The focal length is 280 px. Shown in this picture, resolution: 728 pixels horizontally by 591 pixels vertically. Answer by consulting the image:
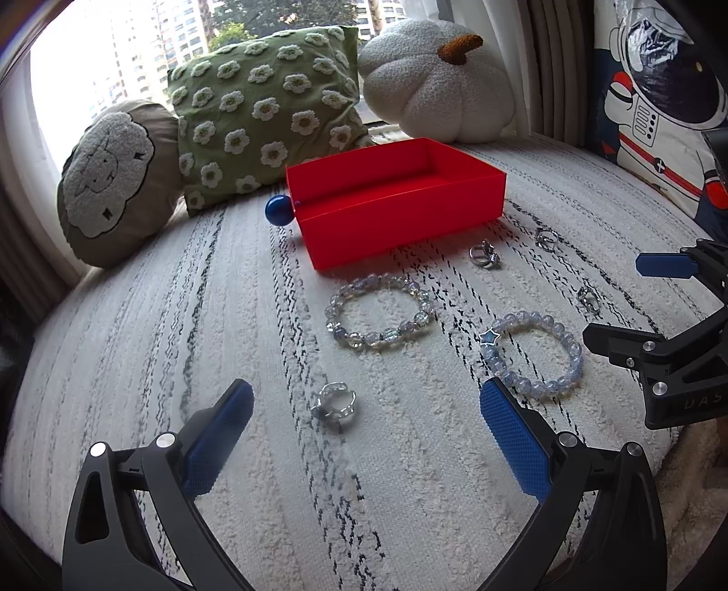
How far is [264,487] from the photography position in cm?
12.3

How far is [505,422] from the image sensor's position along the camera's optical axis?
0.278 feet

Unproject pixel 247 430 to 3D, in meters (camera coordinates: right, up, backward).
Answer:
(-0.071, -0.079, -0.150)

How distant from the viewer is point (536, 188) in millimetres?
312

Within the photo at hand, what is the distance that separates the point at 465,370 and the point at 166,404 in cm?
21.9

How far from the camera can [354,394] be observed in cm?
15.6

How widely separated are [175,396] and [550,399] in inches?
10.24

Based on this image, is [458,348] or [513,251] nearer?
[458,348]

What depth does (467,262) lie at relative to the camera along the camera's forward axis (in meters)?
0.23

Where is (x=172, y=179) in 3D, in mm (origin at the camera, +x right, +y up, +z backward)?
(-363, 233, -404)

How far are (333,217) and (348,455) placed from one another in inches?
6.59

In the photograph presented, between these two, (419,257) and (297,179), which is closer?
(419,257)

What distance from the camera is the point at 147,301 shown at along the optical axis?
10.84 inches

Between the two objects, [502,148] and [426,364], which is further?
[502,148]

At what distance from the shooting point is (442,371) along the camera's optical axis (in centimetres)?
16.0

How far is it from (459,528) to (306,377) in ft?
0.42

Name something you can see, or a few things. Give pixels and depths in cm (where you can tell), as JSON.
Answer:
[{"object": "blue ball", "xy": [279, 210], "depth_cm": 26.9}, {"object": "star", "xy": [490, 338], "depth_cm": 16.4}, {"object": "chunky ring", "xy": [335, 406]}]

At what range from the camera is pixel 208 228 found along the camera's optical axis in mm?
380
